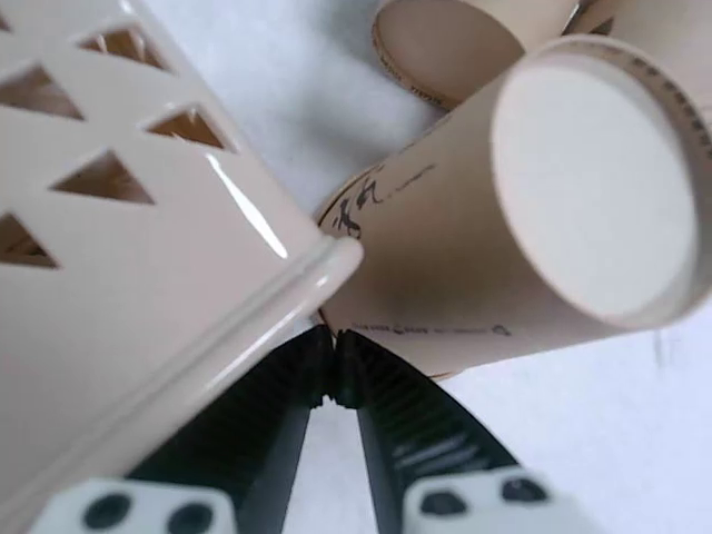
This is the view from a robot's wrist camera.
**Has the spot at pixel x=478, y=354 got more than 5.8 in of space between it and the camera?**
No

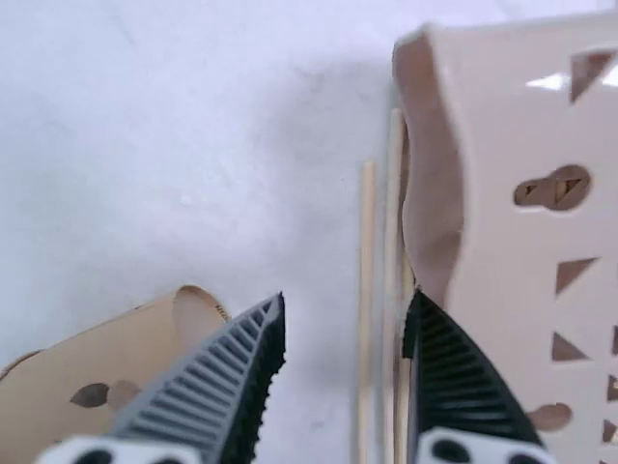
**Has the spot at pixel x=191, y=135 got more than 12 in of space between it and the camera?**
No

